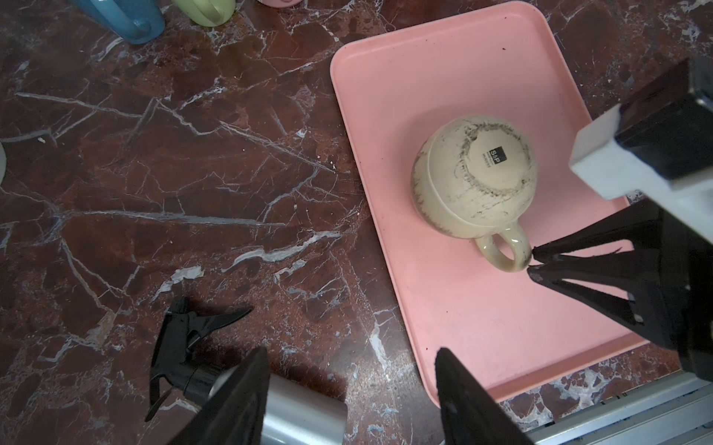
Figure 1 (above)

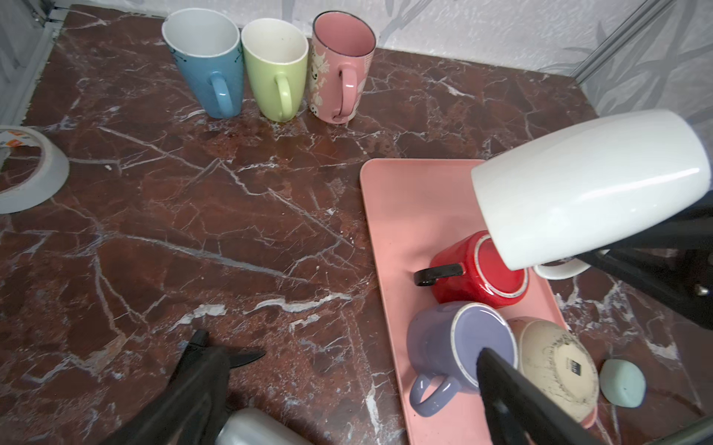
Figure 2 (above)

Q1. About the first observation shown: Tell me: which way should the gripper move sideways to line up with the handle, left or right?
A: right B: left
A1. A

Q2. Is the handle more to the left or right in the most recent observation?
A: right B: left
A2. B

